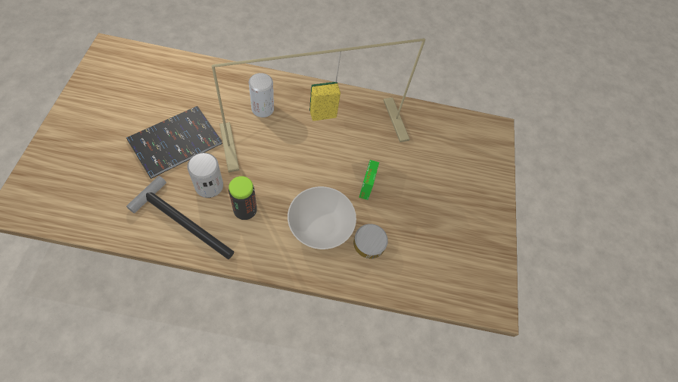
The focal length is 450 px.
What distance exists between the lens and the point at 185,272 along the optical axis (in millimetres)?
1757

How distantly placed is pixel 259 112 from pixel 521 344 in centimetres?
134.7

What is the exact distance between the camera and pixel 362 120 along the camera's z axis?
1.348m

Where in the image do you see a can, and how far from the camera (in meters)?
(205, 175), 1.082 meters

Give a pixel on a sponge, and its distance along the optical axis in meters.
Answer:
(325, 101), 1.127 meters

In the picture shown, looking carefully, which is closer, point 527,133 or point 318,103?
point 318,103

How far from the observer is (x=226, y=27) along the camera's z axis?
7.870 ft

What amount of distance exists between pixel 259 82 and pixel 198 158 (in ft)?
0.917

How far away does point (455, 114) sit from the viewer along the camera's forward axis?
139.7 centimetres

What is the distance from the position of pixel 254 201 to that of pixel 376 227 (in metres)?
0.315

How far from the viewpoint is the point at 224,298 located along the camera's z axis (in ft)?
5.661

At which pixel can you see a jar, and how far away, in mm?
(243, 198), 1050 mm

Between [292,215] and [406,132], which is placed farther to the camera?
[406,132]

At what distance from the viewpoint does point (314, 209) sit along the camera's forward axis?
1185mm

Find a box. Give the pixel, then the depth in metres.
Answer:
[368,180], 1.154 metres

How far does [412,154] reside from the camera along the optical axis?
4.289 ft

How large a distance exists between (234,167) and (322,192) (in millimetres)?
250

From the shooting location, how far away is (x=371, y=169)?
117.0 centimetres

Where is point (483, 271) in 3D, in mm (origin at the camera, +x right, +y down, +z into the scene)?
(376, 209, 1157)

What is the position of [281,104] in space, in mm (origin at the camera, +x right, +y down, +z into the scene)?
(-172, -261, 1345)

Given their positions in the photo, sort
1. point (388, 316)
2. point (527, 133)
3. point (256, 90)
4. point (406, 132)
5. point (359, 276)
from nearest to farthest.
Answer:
point (359, 276) → point (256, 90) → point (406, 132) → point (388, 316) → point (527, 133)
